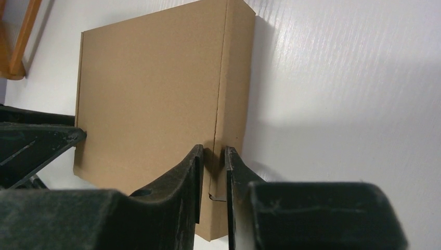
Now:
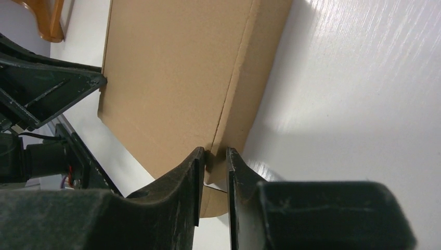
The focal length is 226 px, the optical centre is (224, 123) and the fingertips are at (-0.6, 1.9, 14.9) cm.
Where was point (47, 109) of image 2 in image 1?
[15, 172]
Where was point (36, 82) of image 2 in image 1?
[3, 143]
